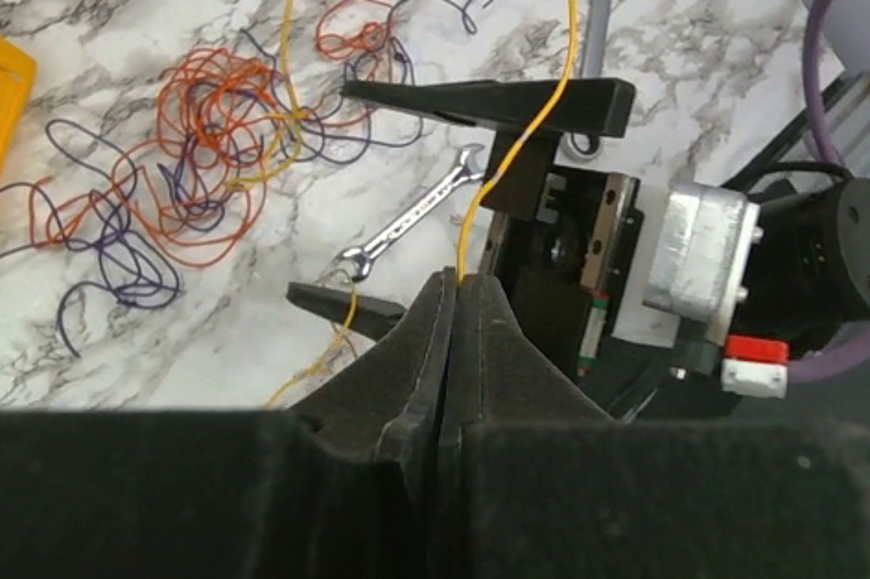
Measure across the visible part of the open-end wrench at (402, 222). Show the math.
Real size ≈ 12.8 cm
Opposite edges: (347, 270), (474, 161)
Apparent size = sqrt((474 - 347)^2 + (270 - 161)^2) = 167 px
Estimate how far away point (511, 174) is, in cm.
32.9
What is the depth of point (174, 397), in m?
0.43
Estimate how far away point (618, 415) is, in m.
0.56
